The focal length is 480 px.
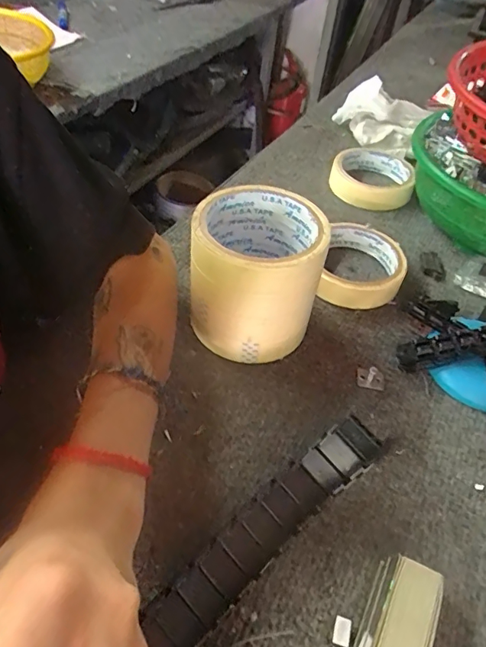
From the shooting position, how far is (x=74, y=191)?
28.7 cm

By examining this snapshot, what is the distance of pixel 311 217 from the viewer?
32.9 centimetres

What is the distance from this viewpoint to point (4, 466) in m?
0.291

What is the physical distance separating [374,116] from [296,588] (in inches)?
20.19

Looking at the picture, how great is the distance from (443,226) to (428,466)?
0.844 ft

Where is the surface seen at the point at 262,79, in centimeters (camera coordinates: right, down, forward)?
(6.5, -81.2, 158.2)

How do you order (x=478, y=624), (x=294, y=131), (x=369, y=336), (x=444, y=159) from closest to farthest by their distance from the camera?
(x=478, y=624)
(x=369, y=336)
(x=444, y=159)
(x=294, y=131)

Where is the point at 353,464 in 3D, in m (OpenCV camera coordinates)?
(0.062, 0.079, 0.268)

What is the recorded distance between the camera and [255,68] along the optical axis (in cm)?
159.1

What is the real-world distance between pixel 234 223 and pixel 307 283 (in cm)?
8.4

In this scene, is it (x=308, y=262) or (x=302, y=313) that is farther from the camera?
(x=302, y=313)

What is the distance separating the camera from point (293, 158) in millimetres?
568

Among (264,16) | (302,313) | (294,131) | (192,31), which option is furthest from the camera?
(264,16)

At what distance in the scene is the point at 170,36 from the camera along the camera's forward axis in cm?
105.2

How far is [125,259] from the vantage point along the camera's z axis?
317 mm

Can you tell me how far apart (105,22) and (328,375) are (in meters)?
1.028

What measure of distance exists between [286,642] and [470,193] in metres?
0.358

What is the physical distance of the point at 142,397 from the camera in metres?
0.251

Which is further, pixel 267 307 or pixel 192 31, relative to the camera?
pixel 192 31

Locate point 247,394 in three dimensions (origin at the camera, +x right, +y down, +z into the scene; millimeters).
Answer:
(4, 50, 338)

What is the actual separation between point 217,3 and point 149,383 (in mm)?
1184

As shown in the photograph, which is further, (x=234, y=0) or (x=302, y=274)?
(x=234, y=0)

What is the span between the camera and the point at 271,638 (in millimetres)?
238
